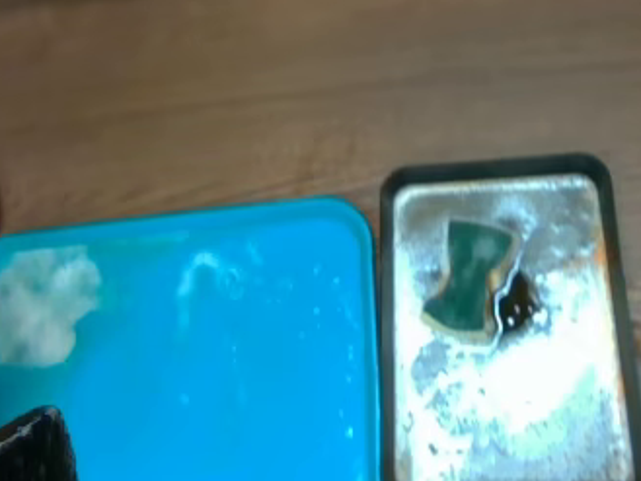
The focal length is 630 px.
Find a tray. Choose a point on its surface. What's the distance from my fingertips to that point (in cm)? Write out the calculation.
Where the fingertips would meet: pixel (369, 444), depth: about 9.5 cm
Tray: pixel (513, 390), depth: about 48.3 cm
Ahead = object depth - fingertip depth = 48.3 - 9.5 = 38.8 cm
Right of the fingertips: about 11.0 cm
Down from the fingertips: about 10.2 cm
Distance = sqrt(ahead^2 + right^2 + down^2) = sqrt(38.8^2 + 11.0^2 + 10.2^2) = 41.6 cm
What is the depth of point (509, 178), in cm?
54.4
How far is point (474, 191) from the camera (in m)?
0.547
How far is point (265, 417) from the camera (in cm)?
52.5
